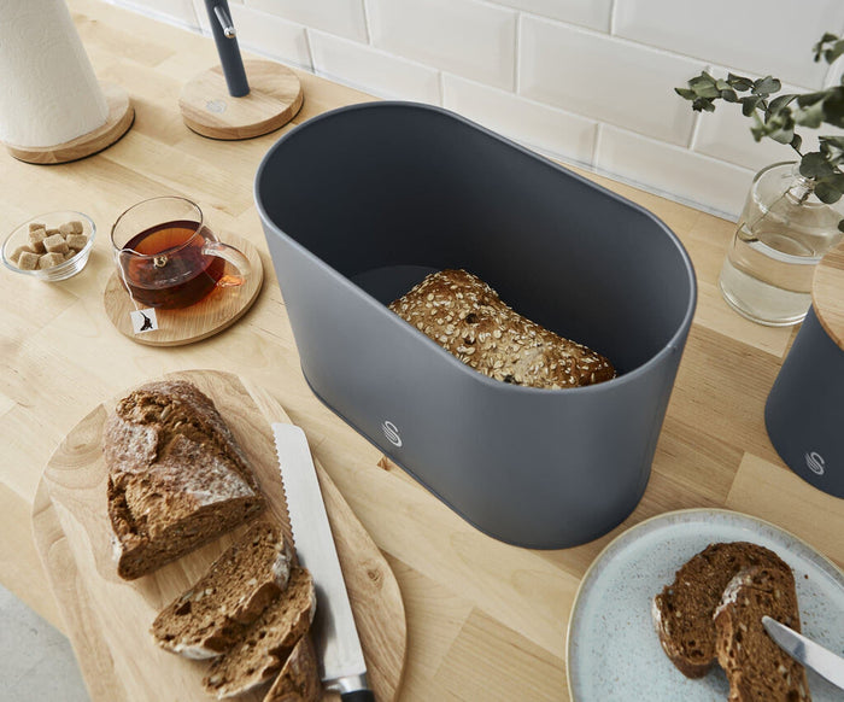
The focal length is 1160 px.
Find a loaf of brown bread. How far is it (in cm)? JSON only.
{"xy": [496, 334], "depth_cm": 88.9}
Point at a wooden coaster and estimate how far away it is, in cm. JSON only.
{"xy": [193, 315], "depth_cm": 101.5}
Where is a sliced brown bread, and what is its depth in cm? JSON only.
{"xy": [171, 475], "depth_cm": 84.6}
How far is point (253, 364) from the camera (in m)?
0.984
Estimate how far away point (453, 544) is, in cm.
86.1
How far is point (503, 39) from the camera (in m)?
1.047
